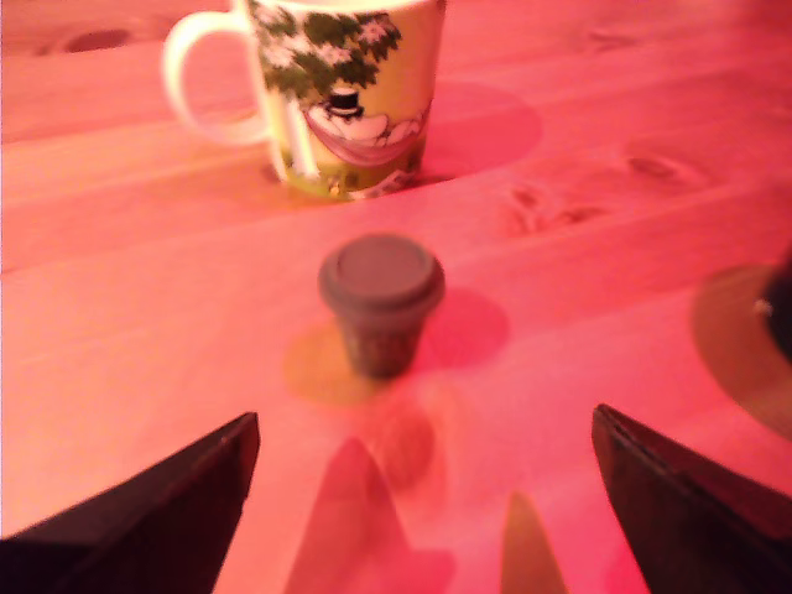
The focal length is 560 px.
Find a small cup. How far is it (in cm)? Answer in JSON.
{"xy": [384, 281], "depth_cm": 15.1}
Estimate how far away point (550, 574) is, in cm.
14.1
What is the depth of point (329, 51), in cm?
19.0
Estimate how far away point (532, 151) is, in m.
0.274
